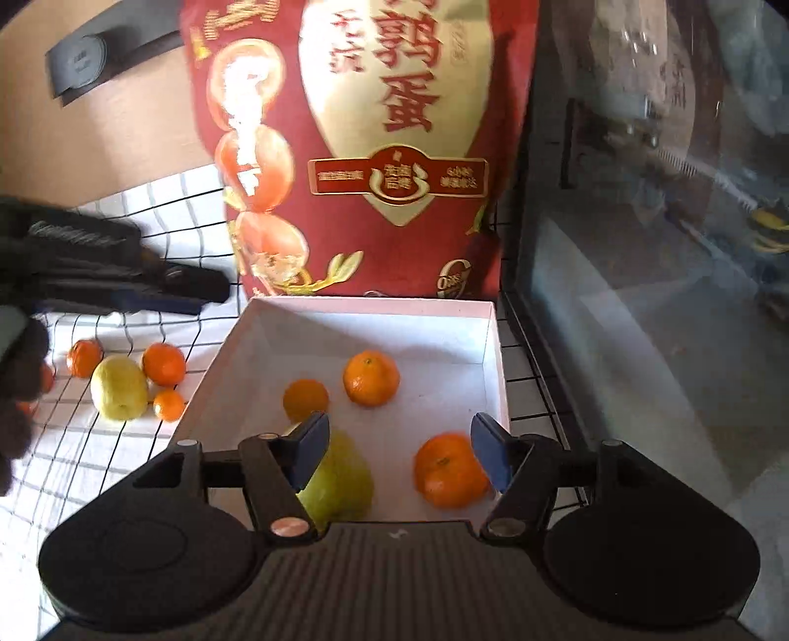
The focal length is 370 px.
1. If the small orange located at [371, 377] tows the yellow-green fruit located at [119, 383] behind it, which way is the pair heading in the image, left or right?
Right.
2. With the camera turned upside down around its lens axis, which side of the small orange located at [371, 377] would the yellow-green fruit located at [119, 383] be on, right or left?
Right.
